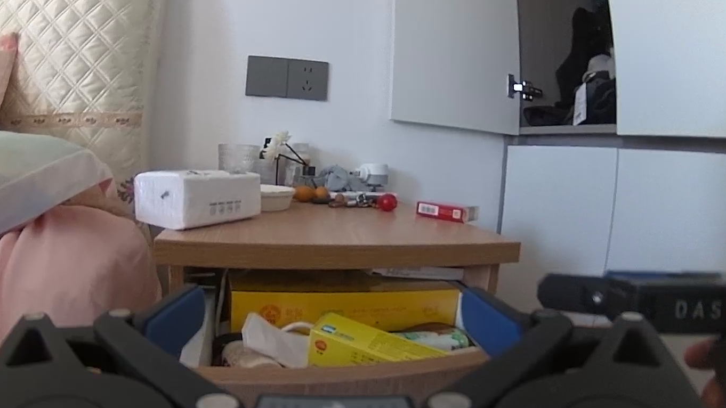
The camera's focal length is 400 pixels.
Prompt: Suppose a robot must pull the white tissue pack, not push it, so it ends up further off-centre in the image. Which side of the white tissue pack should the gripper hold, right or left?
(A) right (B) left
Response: (B)

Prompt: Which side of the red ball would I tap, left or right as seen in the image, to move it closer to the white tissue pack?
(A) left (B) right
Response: (B)

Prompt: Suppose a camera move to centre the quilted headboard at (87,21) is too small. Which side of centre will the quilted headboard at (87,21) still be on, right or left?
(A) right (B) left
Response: (B)

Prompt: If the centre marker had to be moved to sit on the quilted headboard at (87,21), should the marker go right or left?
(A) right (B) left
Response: (B)

